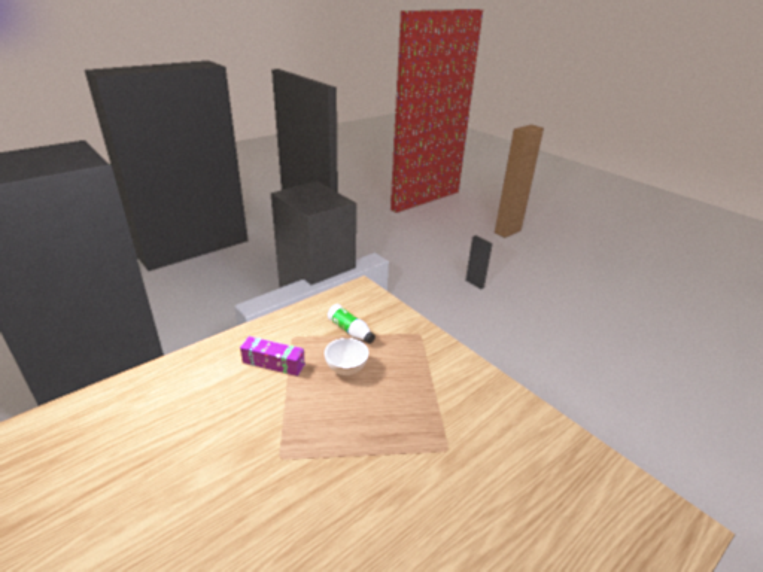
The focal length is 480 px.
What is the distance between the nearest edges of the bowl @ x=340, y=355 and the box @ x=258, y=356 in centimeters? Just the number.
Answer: 5.0
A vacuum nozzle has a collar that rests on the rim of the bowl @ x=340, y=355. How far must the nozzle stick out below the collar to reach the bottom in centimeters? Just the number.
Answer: 4.8
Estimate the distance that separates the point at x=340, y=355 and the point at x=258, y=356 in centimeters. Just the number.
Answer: 18.9
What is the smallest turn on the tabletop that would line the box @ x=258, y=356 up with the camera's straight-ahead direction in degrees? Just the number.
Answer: 75
